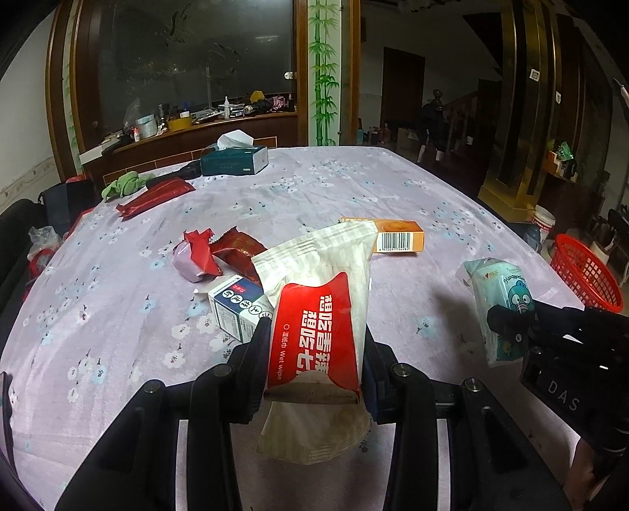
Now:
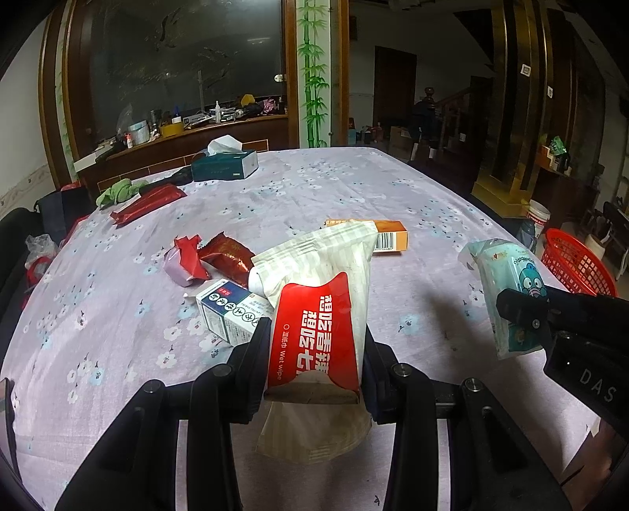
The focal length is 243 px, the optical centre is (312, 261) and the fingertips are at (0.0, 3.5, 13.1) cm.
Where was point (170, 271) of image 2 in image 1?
[179, 265]
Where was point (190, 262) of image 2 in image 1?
[201, 257]
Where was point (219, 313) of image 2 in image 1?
[233, 311]
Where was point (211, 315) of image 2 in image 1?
[224, 313]
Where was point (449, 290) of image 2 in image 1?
[464, 293]
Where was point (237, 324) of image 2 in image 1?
[253, 323]
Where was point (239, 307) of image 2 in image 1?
[255, 306]
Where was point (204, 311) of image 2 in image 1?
[217, 308]
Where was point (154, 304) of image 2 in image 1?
[161, 300]
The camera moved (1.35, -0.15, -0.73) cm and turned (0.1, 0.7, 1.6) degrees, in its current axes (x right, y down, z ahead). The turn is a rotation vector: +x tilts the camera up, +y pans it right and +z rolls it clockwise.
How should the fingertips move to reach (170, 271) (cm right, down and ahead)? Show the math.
Match in image 1: (179, 265)
Lens distortion: too large to triangulate
Estimated depth ≈ 23.1 cm
Right of the camera ≈ -15.5 cm
Down from the camera ≈ 1.0 cm
Offset = (right, down, depth) − fingertips = (-15.5, 1.0, 23.1) − (0.0, 3.5, 13.1) = (-15.5, -2.5, 10.0) cm
Between the fingers? no
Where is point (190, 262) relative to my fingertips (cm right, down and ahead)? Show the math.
Match in image 1: (201, 257)
Lens distortion: small
Without the rotation = (201, 257) rotated by (-0.1, -0.7, -1.6) degrees = (197, 261)
Shift in x = 197 − 190 = 7 px, too small to triangulate
Estimated depth ≈ 21.4 cm
Right of the camera ≈ -11.9 cm
Down from the camera ≈ 0.1 cm
Offset = (right, down, depth) − fingertips = (-11.9, 0.1, 21.4) − (0.0, 3.5, 13.1) = (-11.9, -3.4, 8.3) cm
Between the fingers? no
